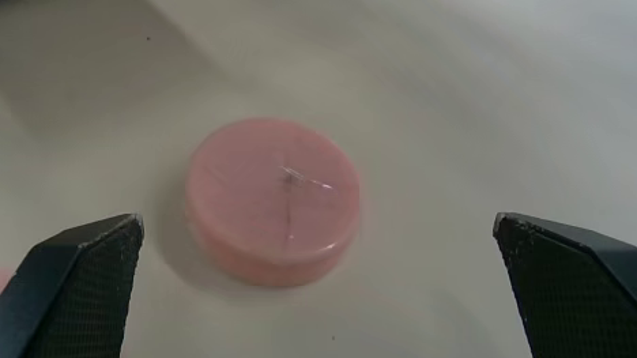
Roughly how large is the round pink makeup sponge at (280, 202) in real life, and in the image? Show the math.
True span ~ 5.1 cm
Opposite edges: (187, 202), (358, 202)
Apparent span = 358 - 187 = 171 px
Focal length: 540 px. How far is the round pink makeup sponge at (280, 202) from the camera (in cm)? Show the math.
Depth = focal length * true span / apparent span = 540 * 5.1 / 171 = 16.1 cm
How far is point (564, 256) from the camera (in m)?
0.080
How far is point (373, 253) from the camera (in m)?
0.168
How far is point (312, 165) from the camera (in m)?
0.169
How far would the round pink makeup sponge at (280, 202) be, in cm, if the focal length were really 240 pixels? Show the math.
Depth = focal length * true span / apparent span = 240 * 5.1 / 171 = 7.2 cm
